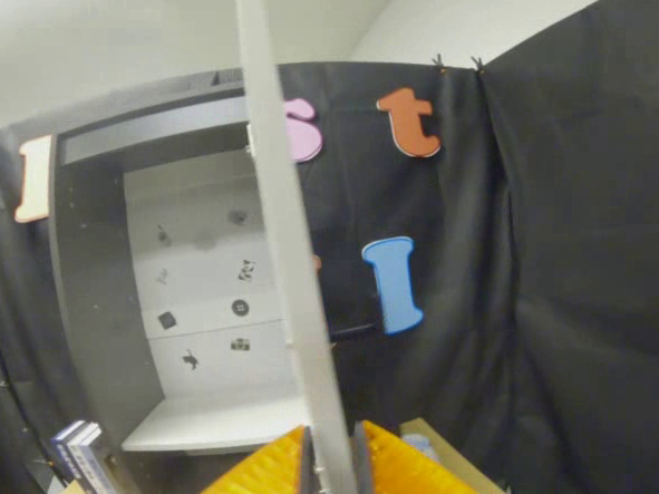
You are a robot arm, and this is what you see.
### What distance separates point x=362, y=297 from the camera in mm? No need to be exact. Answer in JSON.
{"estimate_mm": 987}

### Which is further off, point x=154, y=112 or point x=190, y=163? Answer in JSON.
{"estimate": "point x=190, y=163"}

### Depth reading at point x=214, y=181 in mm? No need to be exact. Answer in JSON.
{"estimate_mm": 765}

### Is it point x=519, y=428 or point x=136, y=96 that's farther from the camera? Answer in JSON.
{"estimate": "point x=519, y=428"}

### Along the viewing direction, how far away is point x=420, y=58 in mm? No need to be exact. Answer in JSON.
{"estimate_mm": 1420}

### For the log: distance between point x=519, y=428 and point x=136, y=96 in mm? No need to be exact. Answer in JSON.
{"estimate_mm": 1742}

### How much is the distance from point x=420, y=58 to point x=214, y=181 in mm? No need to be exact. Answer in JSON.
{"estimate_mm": 1241}

